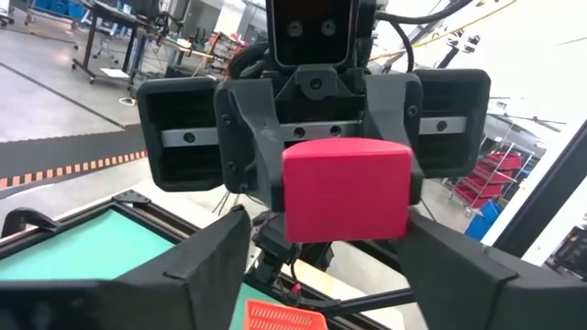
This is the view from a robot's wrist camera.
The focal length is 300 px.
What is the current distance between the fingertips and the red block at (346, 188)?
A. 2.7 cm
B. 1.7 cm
A. 2.7 cm
